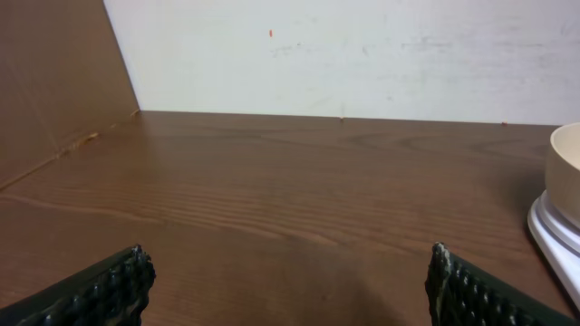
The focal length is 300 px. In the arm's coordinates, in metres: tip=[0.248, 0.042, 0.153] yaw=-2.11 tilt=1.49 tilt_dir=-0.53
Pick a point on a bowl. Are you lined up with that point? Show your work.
Bowl: at (563, 163)
Going straight down, the gripper lands: below the image
Error right in the image ≈ 0.227 m
Error up in the image ≈ 0.151 m
Image right, in the arm's axes = (cos(yaw), sin(yaw)) = (cos(-2.11), sin(-2.11)) = (-0.513, -0.858)
Image up, in the arm's axes = (-sin(yaw), cos(yaw)) = (0.858, -0.513)
Move = error right * image right + error up * image up = 0.227 * (-0.513, -0.858) + 0.151 * (0.858, -0.513) = (0.013, -0.272) m
New position = tip + move = (0.248, 0.042) + (0.013, -0.272) = (0.261, -0.230) m
Length of the move = sqrt(0.013^2 + (-0.272)^2) = 0.272 m
Lined up (within 0.02 m)? 0.272 >= 0.02, so no
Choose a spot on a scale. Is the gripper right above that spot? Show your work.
Scale: at (555, 232)
Going straight down, the gripper lands: below the image
Error right in the image ≈ 0.238 m
Error up in the image ≈ 0.139 m
Image right, in the arm's axes = (cos(yaw), sin(yaw)) = (cos(-2.11), sin(-2.11)) = (-0.513, -0.858)
Image up, in the arm's axes = (-sin(yaw), cos(yaw)) = (0.858, -0.513)
Move = error right * image right + error up * image up = 0.238 * (-0.513, -0.858) + 0.139 * (0.858, -0.513) = (-0.003, -0.276) m
New position = tip + move = (0.248, 0.042) + (-0.003, -0.276) = (0.245, -0.234) m
Length of the move = sqrt((-0.003)^2 + (-0.276)^2) = 0.276 m
Lined up (within 0.02 m)? 0.276 >= 0.02, so no
